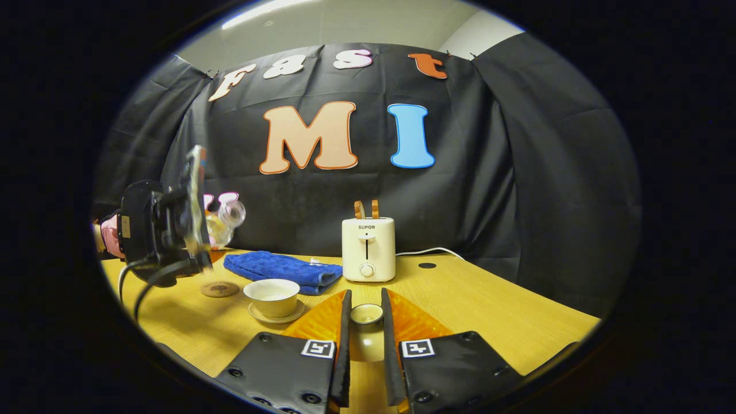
Does this frame include the wooden table?
Answer: Yes
Camera distance of the surface at (478, 188)?
Answer: Roughly 62.9cm
From this vantage point, how far off is the surface at (379, 184)?
Answer: Roughly 69.5cm
